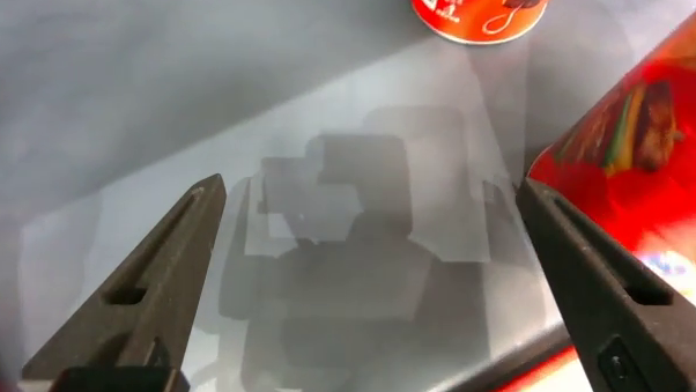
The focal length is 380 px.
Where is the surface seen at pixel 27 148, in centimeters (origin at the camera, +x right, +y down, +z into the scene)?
(-14.6, -2.2, 17.0)

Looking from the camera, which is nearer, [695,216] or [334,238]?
[695,216]

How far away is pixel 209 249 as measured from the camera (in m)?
0.112

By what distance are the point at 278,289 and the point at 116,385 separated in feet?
0.267

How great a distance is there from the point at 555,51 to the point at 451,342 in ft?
0.447

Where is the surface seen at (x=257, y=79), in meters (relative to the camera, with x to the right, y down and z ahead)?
(-0.042, -0.054, 0.176)

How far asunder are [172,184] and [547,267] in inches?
5.65

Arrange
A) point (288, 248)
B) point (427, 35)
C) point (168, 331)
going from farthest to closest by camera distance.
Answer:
point (427, 35), point (288, 248), point (168, 331)

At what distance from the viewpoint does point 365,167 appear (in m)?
0.156

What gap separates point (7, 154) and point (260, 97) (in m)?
0.118

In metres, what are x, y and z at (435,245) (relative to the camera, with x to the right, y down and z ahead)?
(0.033, 0.019, 0.143)

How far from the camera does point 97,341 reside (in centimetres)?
6.8

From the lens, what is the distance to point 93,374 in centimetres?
6.2

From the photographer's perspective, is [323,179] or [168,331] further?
[323,179]

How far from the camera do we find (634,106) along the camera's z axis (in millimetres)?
97

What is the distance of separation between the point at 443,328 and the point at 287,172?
0.086 metres

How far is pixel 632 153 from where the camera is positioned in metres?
0.096

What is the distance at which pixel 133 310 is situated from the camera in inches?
2.94

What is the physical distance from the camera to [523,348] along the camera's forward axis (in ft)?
0.421

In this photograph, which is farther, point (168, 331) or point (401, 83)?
point (401, 83)

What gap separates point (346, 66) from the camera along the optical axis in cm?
17.6

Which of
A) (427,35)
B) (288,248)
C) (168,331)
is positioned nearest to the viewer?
(168,331)

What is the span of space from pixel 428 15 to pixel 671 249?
135mm
